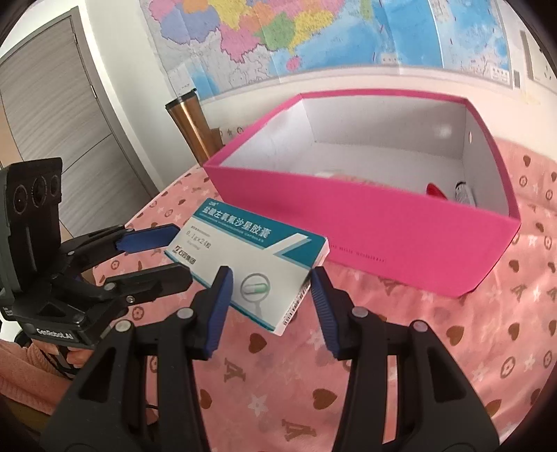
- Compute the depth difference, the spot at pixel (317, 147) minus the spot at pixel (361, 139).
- It's 52 millimetres farther away.
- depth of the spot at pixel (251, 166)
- Roughly 286 millimetres.
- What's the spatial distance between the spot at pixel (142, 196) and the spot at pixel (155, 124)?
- I'd say 583 millimetres.
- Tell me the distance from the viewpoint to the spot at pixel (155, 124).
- It's roughly 849 millimetres from the lens.
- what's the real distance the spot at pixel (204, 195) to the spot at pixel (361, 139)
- About 305 millimetres, straight-line.
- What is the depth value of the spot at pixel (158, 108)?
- About 728 millimetres from the camera.
